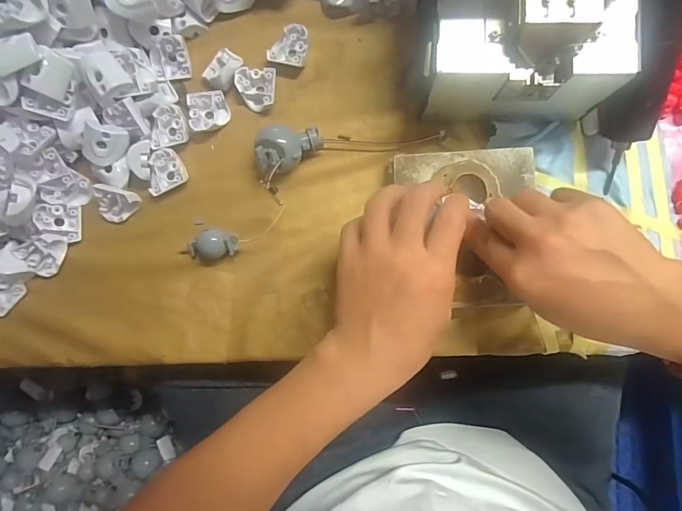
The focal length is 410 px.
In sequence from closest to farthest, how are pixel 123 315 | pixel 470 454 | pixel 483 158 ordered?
pixel 483 158 → pixel 123 315 → pixel 470 454

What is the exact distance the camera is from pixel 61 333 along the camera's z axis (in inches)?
13.33

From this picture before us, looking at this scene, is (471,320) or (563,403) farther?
(563,403)

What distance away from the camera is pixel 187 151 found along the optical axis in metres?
0.34

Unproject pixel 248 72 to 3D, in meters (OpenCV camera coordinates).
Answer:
(-0.075, -0.149, 0.332)

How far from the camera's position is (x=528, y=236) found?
22.8 centimetres

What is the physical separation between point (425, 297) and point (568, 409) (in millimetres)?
276

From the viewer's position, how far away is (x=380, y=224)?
24.3 cm

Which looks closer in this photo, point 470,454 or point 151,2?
point 151,2

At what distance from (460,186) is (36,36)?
32.5 cm

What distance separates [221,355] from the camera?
12.89 inches

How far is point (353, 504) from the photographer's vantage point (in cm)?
33.1

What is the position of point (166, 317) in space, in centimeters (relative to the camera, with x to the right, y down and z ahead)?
(-14.2, 5.0, 33.2)

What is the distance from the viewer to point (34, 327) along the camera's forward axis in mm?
339

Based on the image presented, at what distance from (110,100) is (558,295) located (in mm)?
339

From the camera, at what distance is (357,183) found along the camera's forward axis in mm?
330

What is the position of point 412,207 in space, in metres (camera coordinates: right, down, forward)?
(0.042, -0.029, 0.244)

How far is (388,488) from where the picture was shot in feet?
1.09

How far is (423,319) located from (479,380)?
236mm

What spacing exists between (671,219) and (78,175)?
47.0 cm

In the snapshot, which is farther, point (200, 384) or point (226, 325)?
point (200, 384)

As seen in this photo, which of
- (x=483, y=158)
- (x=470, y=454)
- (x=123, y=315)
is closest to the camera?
(x=483, y=158)

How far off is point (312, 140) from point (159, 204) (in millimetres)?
138
